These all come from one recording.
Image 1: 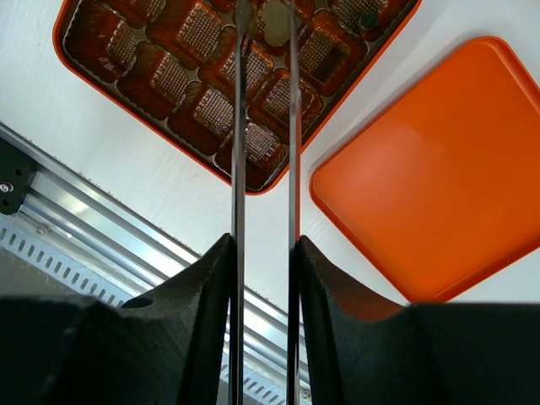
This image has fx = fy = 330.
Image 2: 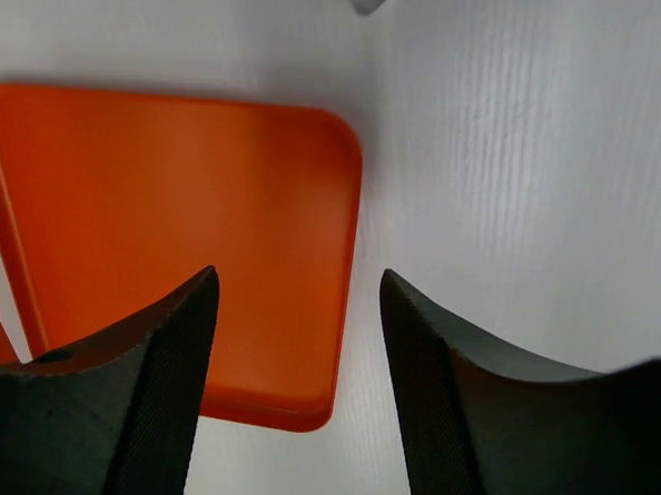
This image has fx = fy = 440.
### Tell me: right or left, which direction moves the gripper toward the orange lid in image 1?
right

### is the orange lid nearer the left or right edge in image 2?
left

